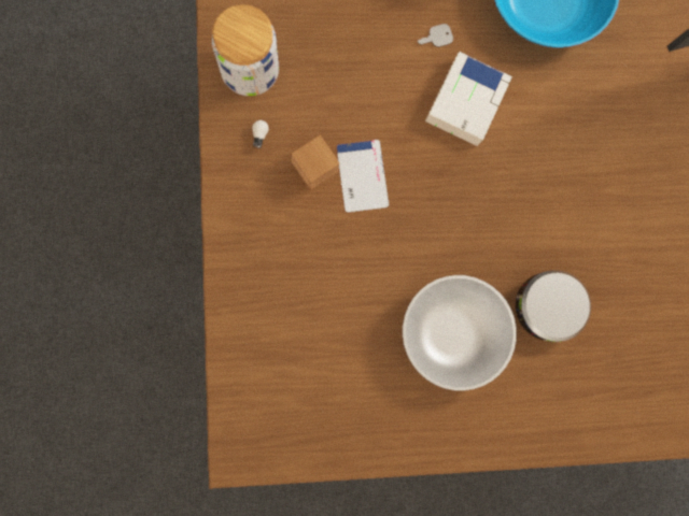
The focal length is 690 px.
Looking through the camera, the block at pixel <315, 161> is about 81 centimeters away.
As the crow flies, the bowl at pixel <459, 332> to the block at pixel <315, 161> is 27 centimeters.
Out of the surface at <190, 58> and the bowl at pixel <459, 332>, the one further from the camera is the surface at <190, 58>.
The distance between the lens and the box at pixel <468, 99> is 85 centimeters.
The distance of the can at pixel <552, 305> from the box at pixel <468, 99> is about 27 centimeters.
